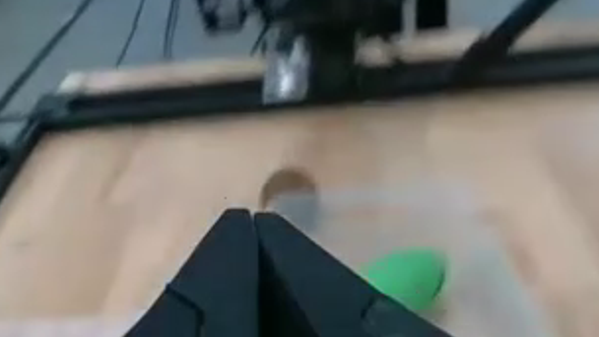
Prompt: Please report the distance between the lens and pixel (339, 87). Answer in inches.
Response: 29.0 inches.

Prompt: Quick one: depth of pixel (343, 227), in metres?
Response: It's 0.557 metres away.

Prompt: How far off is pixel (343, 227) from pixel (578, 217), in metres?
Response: 0.182 metres or so.

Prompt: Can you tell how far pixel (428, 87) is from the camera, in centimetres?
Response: The depth is 72.6 centimetres.

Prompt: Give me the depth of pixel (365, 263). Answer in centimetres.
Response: I'd say 51.7 centimetres.

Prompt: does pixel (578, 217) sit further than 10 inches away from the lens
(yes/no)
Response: Yes.

